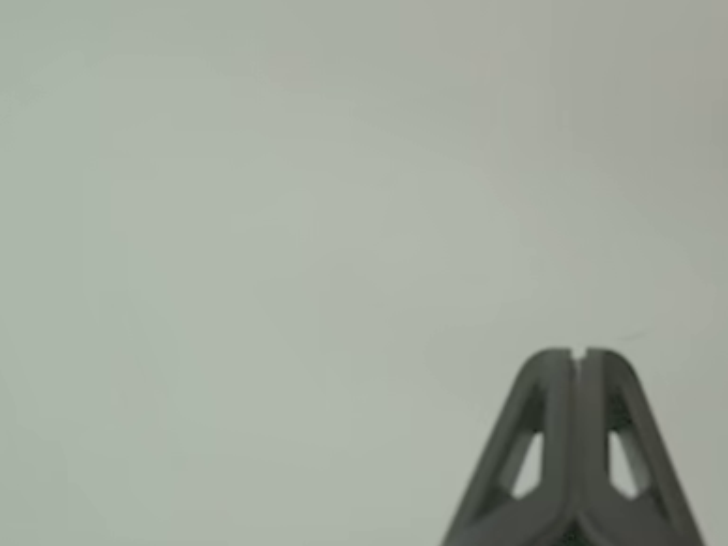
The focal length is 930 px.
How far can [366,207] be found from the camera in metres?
0.703

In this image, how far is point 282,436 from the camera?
80.9 centimetres

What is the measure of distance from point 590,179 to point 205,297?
31.2cm

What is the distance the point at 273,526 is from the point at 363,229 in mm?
311

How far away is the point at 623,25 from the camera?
0.608 m

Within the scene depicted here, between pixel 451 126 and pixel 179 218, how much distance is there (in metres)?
0.216

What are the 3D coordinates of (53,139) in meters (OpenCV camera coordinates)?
(-0.213, -0.093, 0.719)

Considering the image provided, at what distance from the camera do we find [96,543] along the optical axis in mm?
895

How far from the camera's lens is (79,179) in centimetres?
73.0

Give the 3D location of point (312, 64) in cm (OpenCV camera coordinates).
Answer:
(-3.3, -14.2, 66.1)

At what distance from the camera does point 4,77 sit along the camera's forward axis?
0.704 m

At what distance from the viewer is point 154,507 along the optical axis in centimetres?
86.6

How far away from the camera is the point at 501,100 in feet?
2.121

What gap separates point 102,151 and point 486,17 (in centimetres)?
29.1

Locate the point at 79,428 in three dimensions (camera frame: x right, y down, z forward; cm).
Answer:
(-23.3, 13.2, 83.8)

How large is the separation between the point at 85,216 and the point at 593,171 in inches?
14.81

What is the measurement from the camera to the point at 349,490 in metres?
0.826

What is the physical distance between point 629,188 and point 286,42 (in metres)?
0.259
